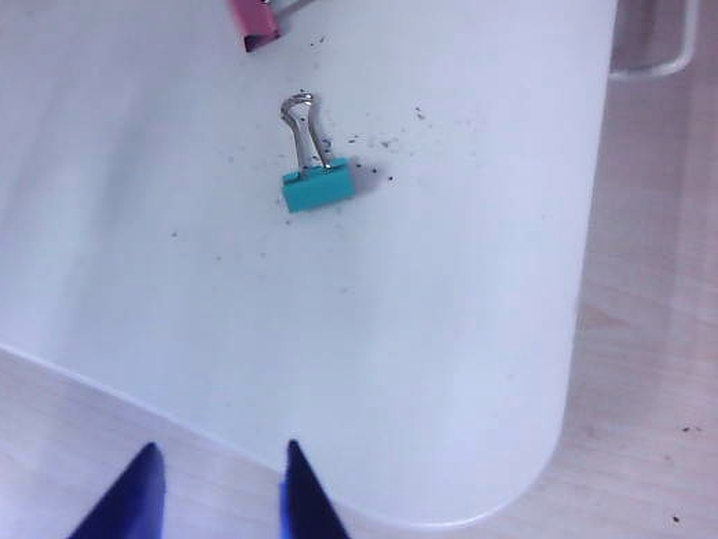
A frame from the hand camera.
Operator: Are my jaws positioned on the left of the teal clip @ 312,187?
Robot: yes
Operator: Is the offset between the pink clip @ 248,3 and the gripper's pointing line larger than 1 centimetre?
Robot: yes
